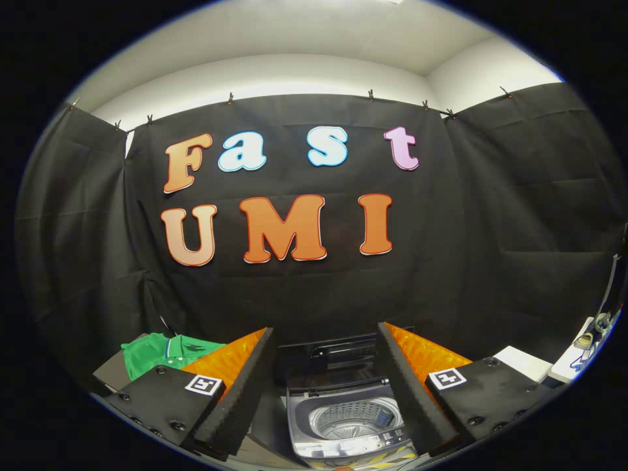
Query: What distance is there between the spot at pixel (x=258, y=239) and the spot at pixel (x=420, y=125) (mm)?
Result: Roughly 1230 millimeters in a straight line.
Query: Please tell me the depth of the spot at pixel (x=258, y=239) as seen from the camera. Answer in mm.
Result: That's 927 millimeters.
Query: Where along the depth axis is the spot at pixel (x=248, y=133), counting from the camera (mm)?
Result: 891 millimeters, roughly.
